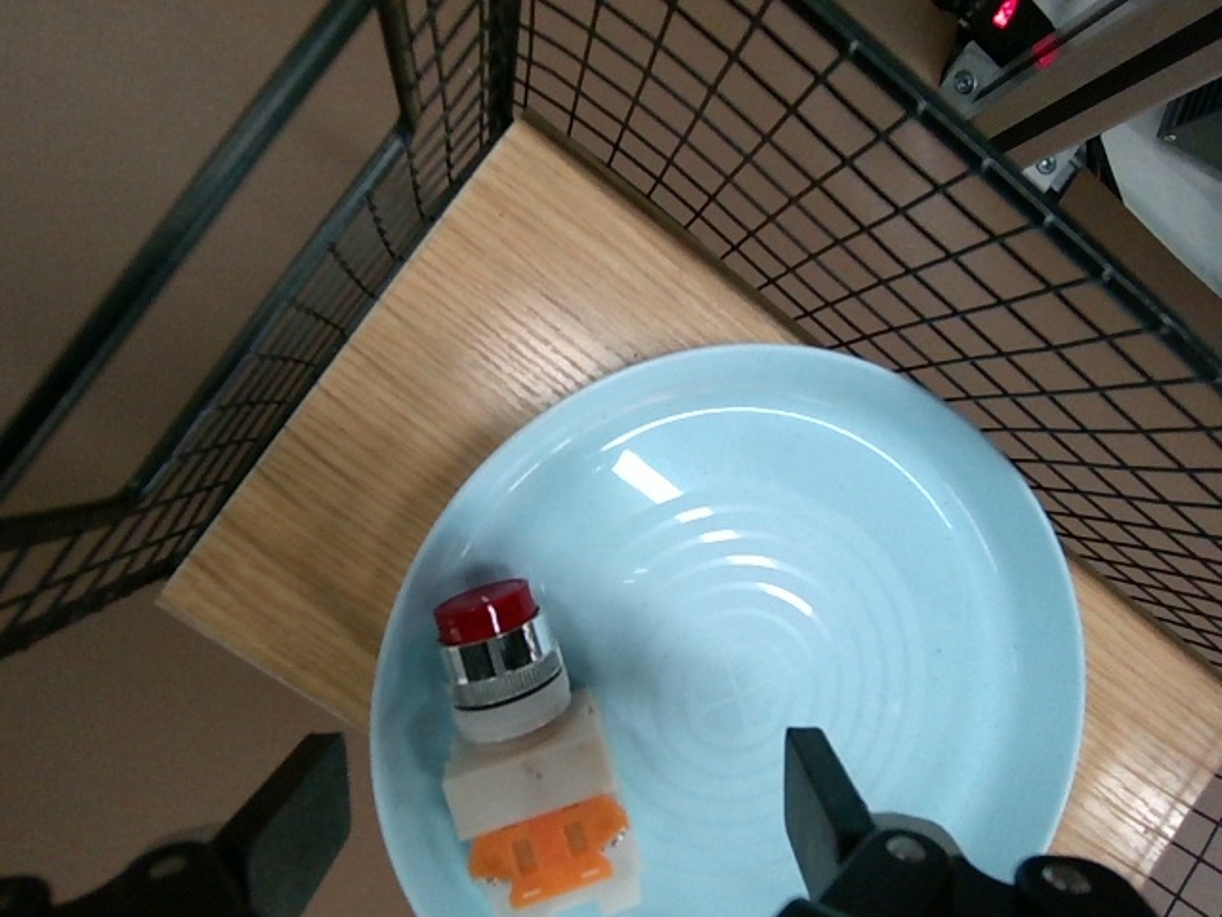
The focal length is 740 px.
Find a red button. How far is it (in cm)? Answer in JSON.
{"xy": [489, 610], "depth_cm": 16.3}
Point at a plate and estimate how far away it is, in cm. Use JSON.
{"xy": [766, 539], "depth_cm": 20.0}
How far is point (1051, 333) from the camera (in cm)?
14.0
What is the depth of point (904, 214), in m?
0.129
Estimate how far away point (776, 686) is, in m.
0.204
